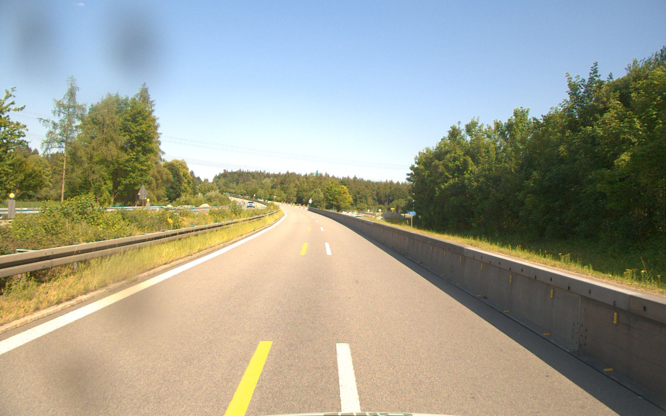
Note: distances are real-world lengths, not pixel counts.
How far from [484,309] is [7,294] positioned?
6962 millimetres

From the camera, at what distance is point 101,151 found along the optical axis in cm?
5326

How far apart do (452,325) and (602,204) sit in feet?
57.2

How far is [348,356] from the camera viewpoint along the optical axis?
5.88m

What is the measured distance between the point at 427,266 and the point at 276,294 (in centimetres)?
576

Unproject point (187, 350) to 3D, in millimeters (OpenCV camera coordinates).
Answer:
(-1603, 1478, 5949)

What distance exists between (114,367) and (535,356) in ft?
13.8

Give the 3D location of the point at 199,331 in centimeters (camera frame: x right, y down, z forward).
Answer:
(-171, 149, 690)

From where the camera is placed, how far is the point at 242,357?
5765mm

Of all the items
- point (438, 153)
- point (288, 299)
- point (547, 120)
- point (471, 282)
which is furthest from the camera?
point (438, 153)

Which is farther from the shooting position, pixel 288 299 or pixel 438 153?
pixel 438 153

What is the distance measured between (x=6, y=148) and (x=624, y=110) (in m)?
34.5

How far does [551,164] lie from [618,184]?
9.16m

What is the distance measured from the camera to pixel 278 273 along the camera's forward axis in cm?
1293

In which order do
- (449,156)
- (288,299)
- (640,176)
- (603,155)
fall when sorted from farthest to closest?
(449,156) → (603,155) → (640,176) → (288,299)

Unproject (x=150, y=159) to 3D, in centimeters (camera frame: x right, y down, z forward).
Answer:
(-2301, -524, 6850)

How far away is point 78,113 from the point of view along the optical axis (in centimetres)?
4700

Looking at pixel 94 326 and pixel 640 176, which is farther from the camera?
pixel 640 176

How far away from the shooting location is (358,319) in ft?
25.0

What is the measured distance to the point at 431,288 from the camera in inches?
422

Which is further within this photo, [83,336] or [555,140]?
[555,140]

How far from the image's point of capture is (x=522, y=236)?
33.2 meters

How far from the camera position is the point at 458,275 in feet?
37.7
